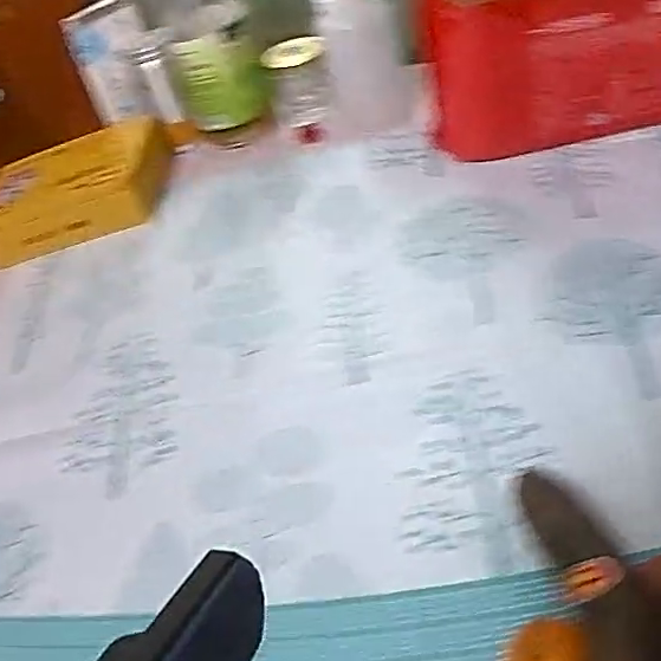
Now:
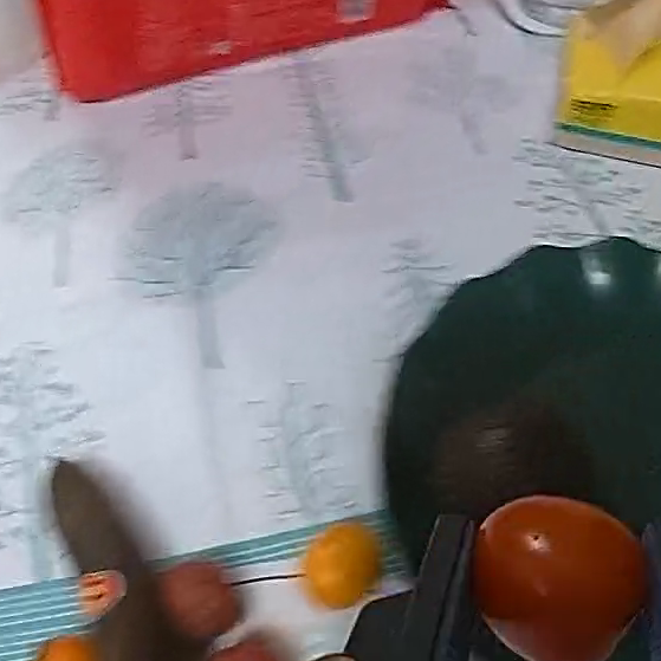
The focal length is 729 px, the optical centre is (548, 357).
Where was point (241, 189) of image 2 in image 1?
[644, 247]
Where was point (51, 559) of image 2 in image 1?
[512, 557]
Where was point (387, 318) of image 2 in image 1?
out of view
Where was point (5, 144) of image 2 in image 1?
[388, 195]
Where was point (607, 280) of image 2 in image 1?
out of view
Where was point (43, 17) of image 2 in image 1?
[434, 82]
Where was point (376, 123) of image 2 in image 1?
out of view
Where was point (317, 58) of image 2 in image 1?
out of view
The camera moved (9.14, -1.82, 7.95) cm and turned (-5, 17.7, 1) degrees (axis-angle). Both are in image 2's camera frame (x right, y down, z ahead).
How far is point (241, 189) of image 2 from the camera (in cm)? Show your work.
Match in image 1: (644, 247)
Lens distortion: too large to triangulate
Depth by eye ≈ 38.2 cm
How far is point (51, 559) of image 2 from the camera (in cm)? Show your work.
Match in image 1: (512, 557)
Lens distortion: too large to triangulate
Depth by eye ≈ 25.1 cm
